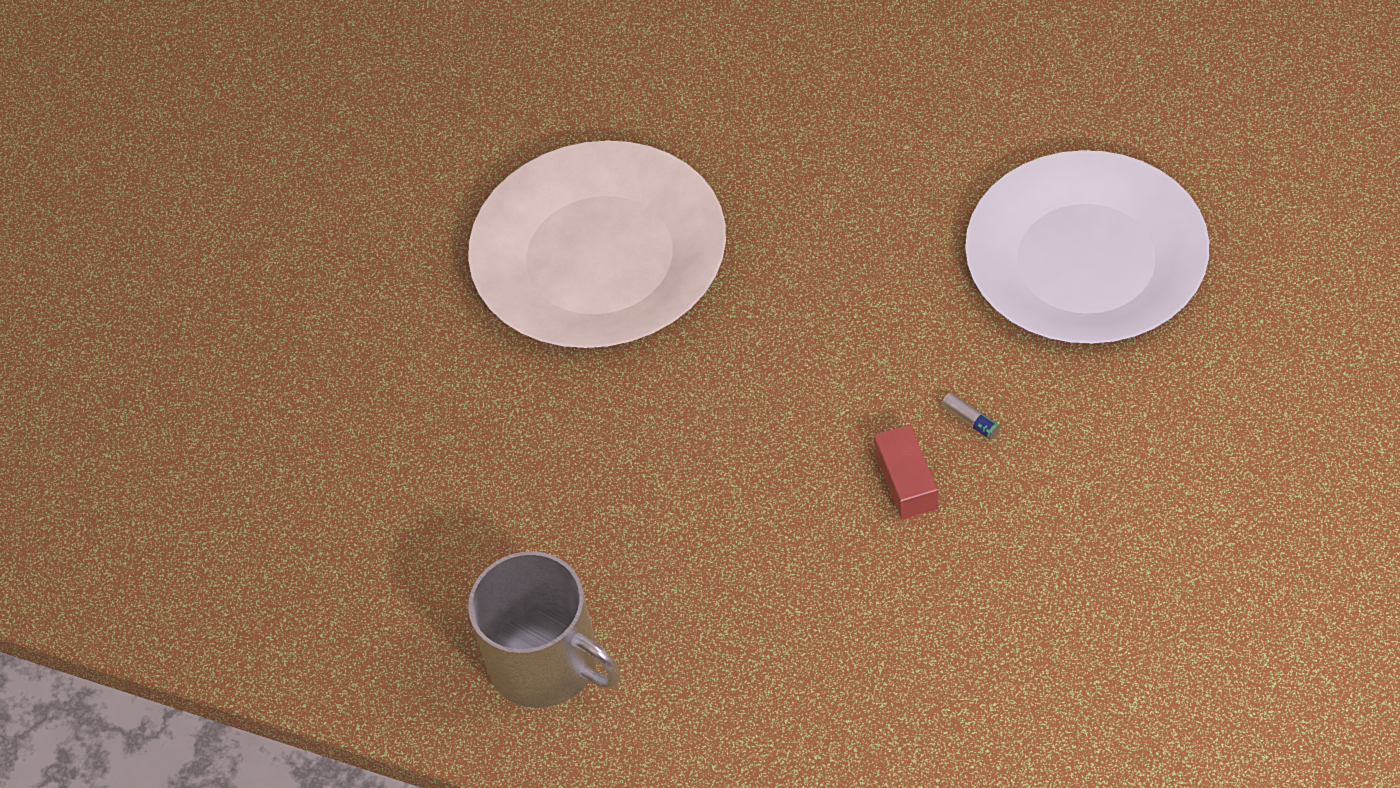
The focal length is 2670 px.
Would you say the plate near (x=1087, y=246) sits under 1 m away from the camera? Answer in JSON. -> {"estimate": false}
In this picture, how far from the camera is the spot at (x=1091, y=35)? (in metres) Answer in JSON. -> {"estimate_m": 2.36}
Estimate the distance that separates the spot at (x=701, y=215) and the plate near (x=1087, y=246). (in metres) Answer in JSON. -> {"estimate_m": 0.33}
The box near (x=906, y=471) and the battery near (x=970, y=415): distance? (in metres) Answer in JSON. -> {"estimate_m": 0.08}
Compute the norm of the vector from the spot at (x=955, y=189) to the spot at (x=697, y=289). (in metres) Answer in JSON. -> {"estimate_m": 0.24}
What's the distance to the spot at (x=638, y=298) from the camera position? (in metres) Answer in JSON. -> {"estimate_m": 2.24}
Does the battery near (x=970, y=415) fall at a range of less than 0.94 m from the camera? Answer in JSON. -> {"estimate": false}
